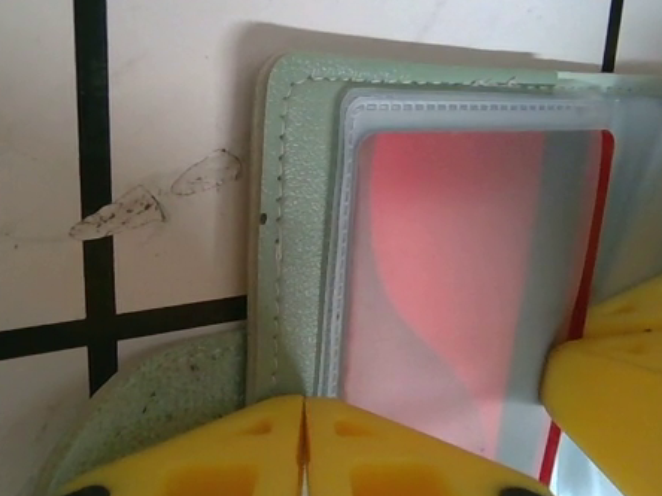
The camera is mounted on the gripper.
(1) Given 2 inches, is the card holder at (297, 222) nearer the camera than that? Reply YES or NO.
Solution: NO
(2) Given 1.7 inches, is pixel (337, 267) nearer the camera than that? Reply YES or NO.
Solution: NO
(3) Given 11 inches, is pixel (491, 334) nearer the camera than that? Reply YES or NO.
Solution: YES
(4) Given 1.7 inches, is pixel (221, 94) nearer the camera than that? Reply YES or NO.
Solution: NO
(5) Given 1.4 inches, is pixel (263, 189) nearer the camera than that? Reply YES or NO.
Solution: NO
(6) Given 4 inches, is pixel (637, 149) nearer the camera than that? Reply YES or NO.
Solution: NO
